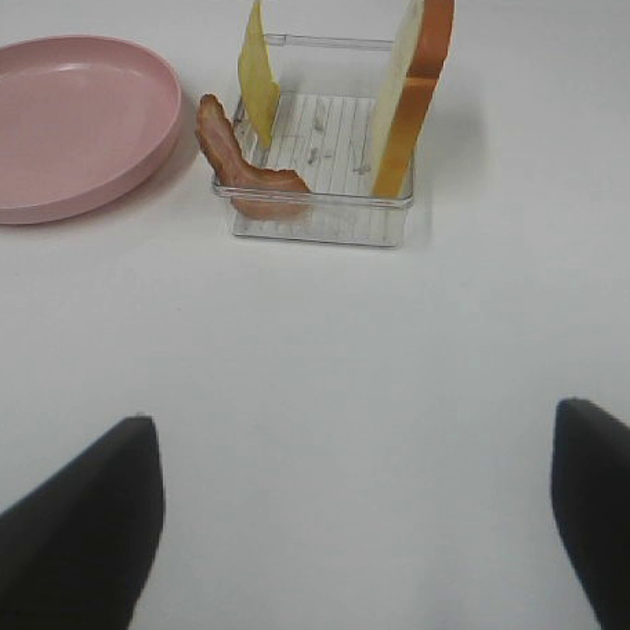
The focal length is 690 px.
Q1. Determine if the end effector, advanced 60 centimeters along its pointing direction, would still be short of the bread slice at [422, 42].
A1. No.

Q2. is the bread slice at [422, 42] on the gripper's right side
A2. Yes.

